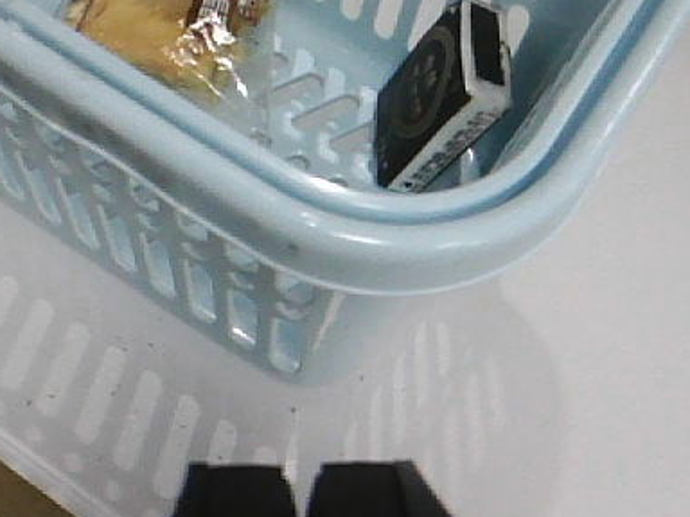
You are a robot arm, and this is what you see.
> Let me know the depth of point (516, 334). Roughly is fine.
Around 40 cm.
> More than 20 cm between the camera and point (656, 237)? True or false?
True.
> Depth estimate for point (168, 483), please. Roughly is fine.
Around 35 cm.
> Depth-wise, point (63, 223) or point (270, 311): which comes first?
Point (270, 311).
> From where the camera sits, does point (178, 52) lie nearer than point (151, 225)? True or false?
False.
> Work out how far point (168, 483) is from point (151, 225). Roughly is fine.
Around 11 cm.
